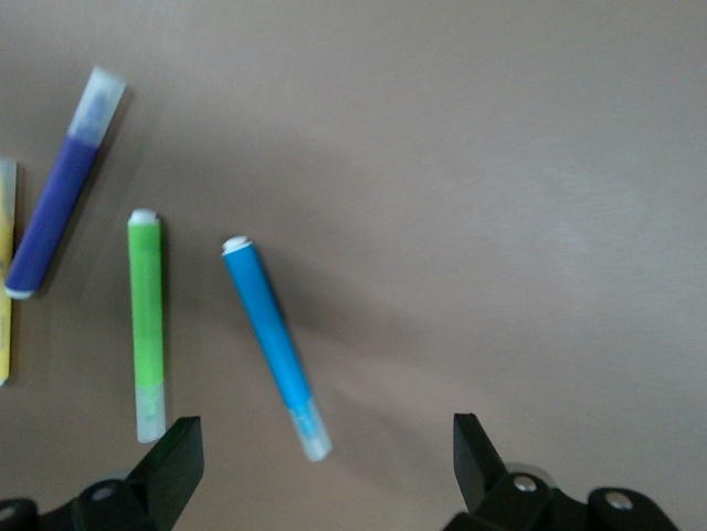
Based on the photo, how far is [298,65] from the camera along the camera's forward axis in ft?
0.69

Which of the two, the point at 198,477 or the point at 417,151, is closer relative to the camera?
the point at 198,477

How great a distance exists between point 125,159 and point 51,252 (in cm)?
6.6

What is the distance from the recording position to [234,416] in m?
0.25

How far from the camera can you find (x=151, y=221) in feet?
0.72

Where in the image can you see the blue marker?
(273, 344)

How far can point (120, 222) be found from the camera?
0.23 metres

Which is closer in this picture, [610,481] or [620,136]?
[620,136]

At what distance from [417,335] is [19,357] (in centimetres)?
23.3

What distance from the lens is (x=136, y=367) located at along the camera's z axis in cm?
23.2

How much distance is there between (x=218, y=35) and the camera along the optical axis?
8.25 inches

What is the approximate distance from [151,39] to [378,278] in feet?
0.54

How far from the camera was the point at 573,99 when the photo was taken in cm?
20.7

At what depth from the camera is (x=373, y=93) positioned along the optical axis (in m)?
0.21

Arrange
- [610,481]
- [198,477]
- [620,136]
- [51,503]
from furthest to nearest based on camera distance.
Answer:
[51,503] > [610,481] > [620,136] > [198,477]

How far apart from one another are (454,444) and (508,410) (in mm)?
111

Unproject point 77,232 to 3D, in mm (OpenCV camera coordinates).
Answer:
(-152, -19, 232)

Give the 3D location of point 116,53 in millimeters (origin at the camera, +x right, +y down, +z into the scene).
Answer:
(-121, -108, 213)
